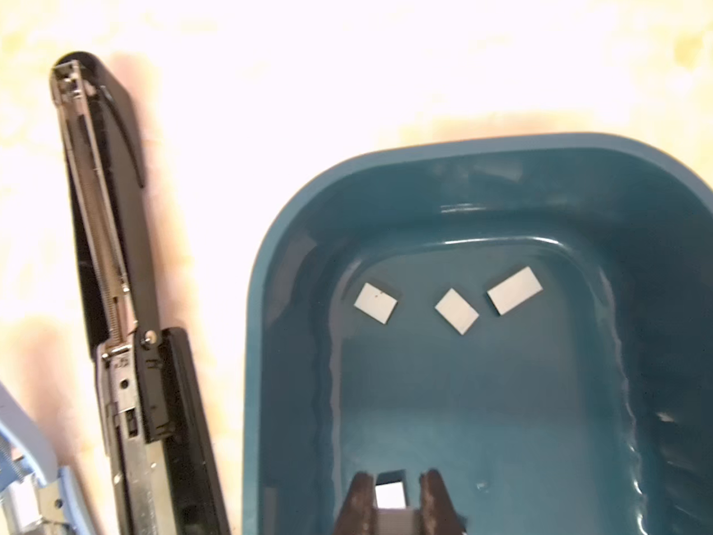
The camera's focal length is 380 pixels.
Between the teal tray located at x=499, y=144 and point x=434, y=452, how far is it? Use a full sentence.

Measured in 3D, the distance from point x=434, y=452 to the teal tray located at x=499, y=144 is 127 millimeters.

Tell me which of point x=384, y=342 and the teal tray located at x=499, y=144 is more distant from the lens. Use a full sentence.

Measured from the camera, the farther of point x=384, y=342 and the teal tray located at x=499, y=144 is point x=384, y=342.

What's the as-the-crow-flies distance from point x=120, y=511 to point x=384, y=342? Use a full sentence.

The direct distance between point x=120, y=511 and point x=384, y=342 works out to 125 millimeters.

